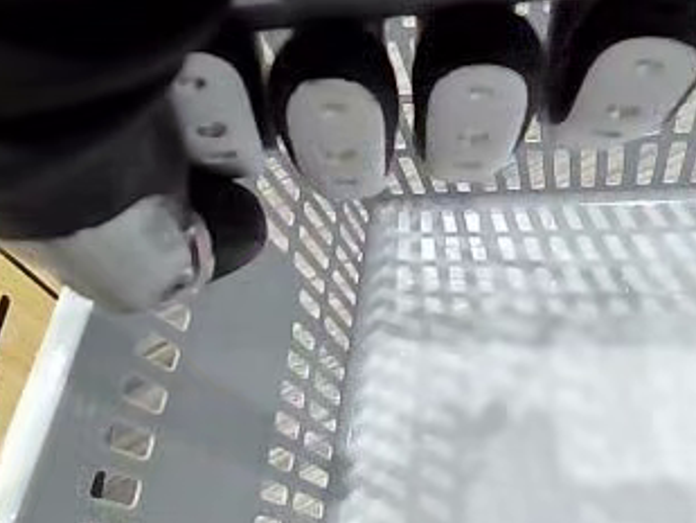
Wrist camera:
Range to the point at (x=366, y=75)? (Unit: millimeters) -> It's about 82 mm away.
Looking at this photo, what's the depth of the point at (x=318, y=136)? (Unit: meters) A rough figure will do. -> Around 0.09 m.
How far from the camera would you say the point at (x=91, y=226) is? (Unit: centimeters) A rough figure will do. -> I'd say 8 cm.
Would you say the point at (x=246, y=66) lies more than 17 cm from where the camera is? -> No
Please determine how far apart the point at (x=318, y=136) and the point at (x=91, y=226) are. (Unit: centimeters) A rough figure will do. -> It comes to 3 cm.
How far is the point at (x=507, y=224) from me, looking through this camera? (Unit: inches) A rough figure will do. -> The depth is 15 in.
